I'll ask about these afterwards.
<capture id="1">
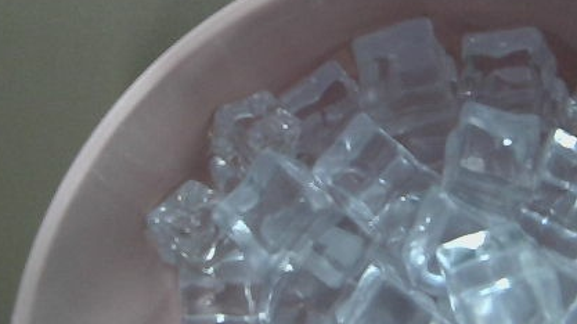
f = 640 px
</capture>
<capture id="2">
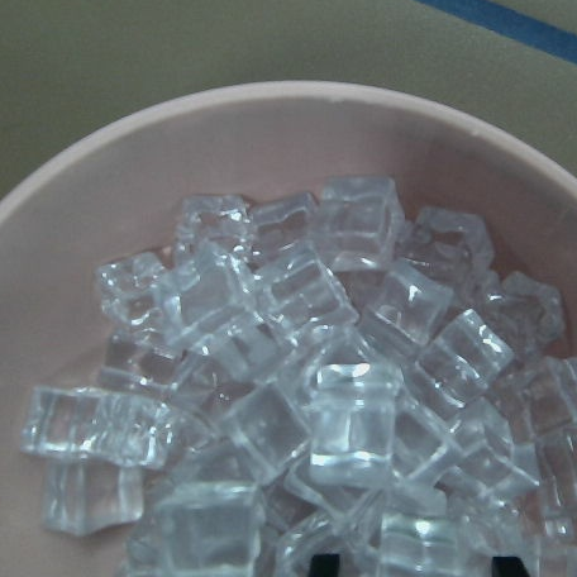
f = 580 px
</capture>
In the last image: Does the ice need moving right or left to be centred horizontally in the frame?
right
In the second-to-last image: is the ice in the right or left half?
right
